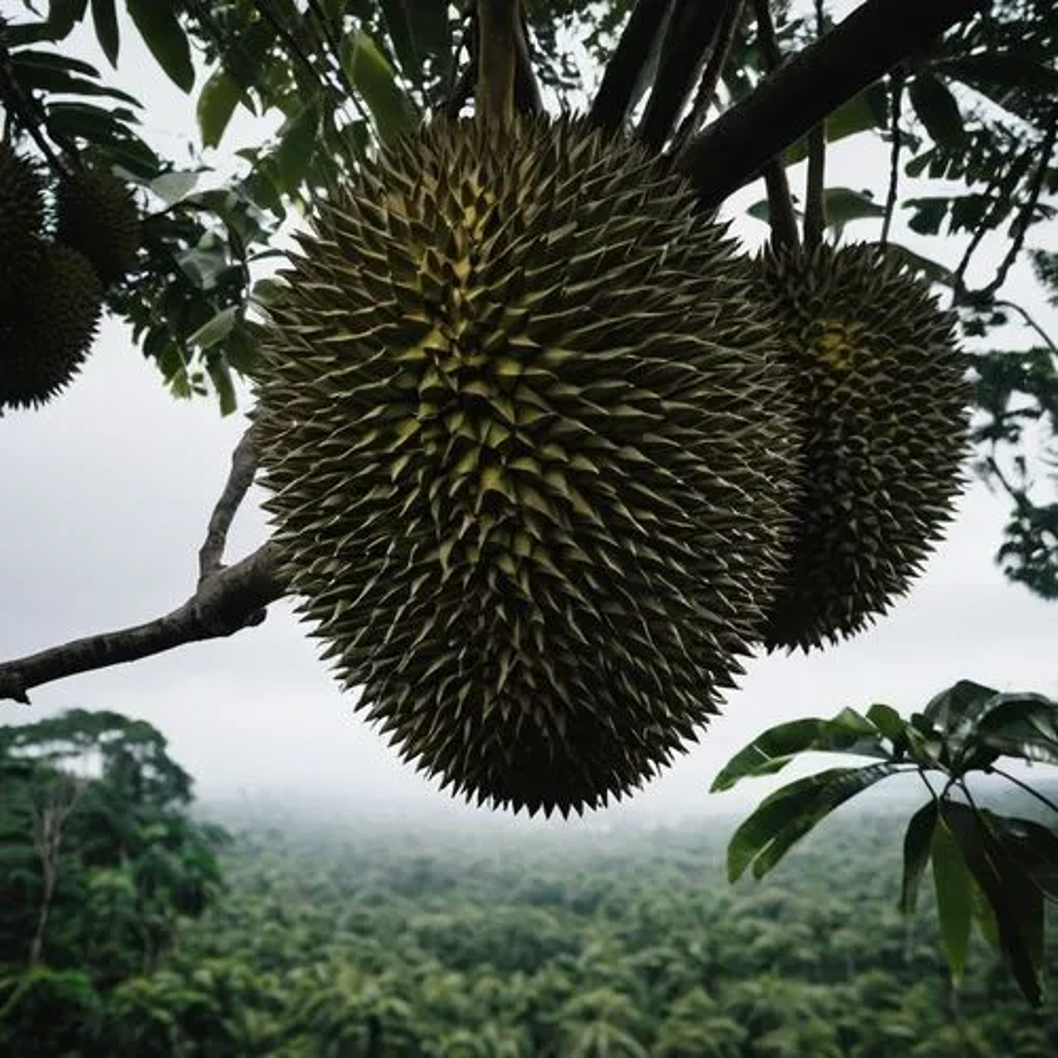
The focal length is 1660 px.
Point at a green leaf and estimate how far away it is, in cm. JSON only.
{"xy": [1004, 896], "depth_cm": 79.6}
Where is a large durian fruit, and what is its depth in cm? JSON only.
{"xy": [523, 455], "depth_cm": 72.4}
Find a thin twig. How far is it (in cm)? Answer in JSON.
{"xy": [894, 151], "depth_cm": 91.1}
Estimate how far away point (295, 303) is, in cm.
78.5
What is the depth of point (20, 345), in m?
1.312
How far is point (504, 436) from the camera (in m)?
0.716
